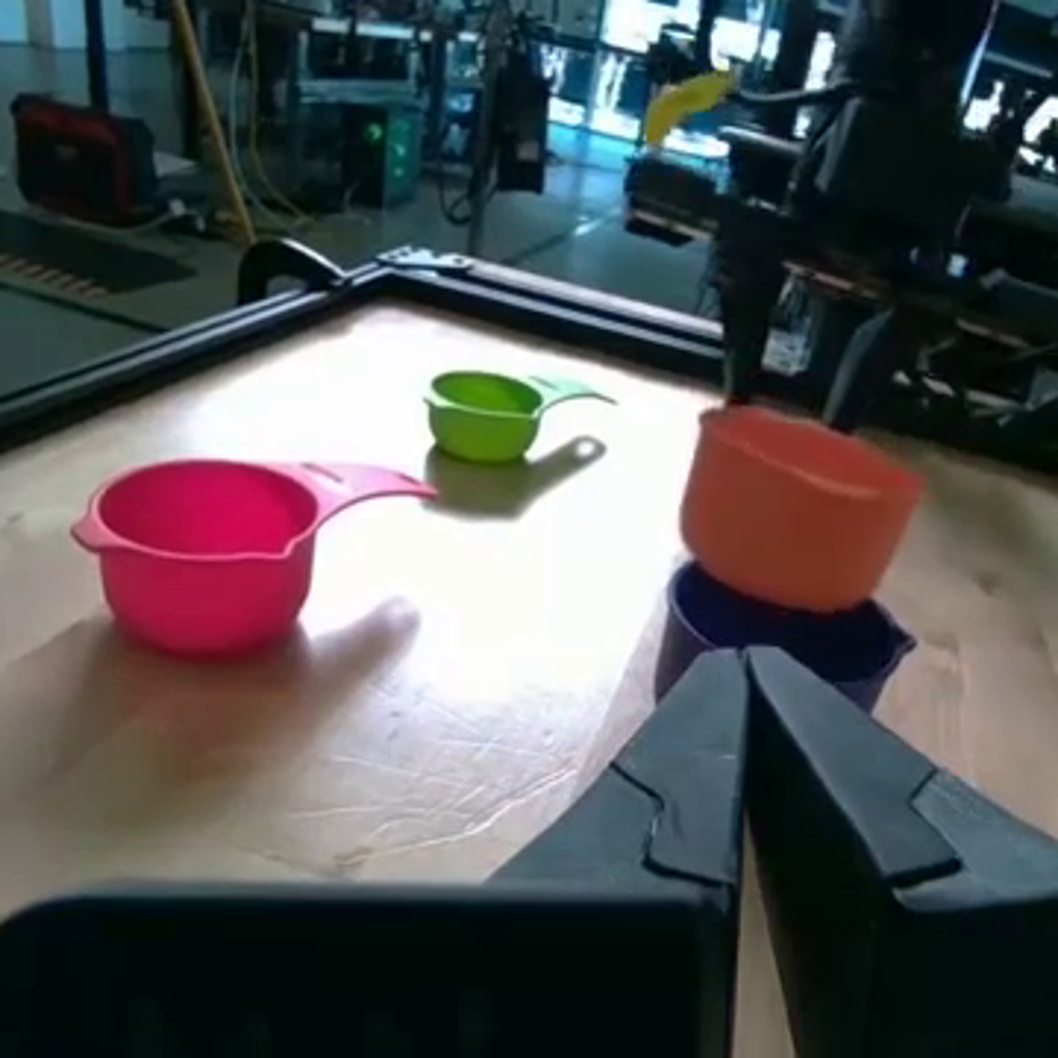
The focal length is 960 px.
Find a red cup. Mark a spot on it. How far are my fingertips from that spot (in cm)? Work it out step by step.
Where the fingertips would meet: pixel (743, 706), depth ≈ 11.0 cm
Red cup: pixel (198, 527), depth ≈ 36.3 cm
Ahead = object depth − fingertip depth = 36.3 − 11.0 = 25.3 cm
Right of the fingertips ≈ -18.5 cm
Down from the fingertips ≈ -2.4 cm
Distance = √(ahead² + right² + down²) = √(25.3² + (-18.5)² + (-2.4)²) = 31.4 cm
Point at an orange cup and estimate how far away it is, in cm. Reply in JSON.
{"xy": [806, 530], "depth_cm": 31.1}
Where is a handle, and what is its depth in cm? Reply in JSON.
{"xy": [389, 483], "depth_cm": 42.2}
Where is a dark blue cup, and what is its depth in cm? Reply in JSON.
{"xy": [747, 621], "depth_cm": 33.0}
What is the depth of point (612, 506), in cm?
53.0
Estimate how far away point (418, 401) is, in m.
0.612
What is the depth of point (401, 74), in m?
4.472
